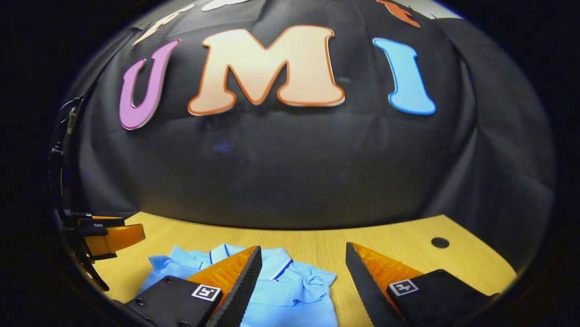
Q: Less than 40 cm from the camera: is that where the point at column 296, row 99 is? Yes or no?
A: Yes.
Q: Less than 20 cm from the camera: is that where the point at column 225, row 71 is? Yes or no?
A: No.
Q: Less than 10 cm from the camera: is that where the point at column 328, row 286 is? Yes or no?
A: No.
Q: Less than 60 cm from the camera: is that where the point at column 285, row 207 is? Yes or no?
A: Yes.
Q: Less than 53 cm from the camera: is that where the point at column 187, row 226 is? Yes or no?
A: Yes.
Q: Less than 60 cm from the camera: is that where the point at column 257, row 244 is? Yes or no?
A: Yes.
